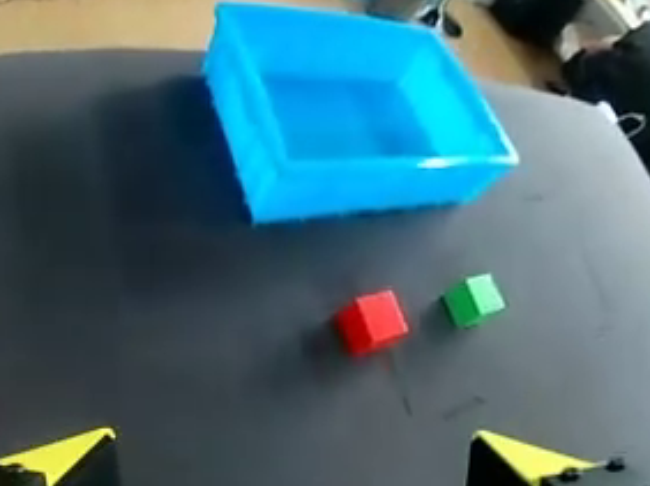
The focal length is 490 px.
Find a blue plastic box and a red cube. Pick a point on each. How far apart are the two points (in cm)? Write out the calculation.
Blue plastic box: at (349, 114), depth ≈ 42.0 cm
Red cube: at (369, 325), depth ≈ 29.3 cm
Offset in the image plane ≈ 17.2 cm
Depth offset = 42.0 - 29.3 = 12.7 cm
Total distance = √(offset in the image plane² + depth offset²) = √(17.2² + 12.7²) = 21.4 cm
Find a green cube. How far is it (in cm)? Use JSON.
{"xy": [471, 302], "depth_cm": 34.0}
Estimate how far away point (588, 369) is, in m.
0.390
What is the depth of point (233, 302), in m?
0.301
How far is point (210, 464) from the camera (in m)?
0.249
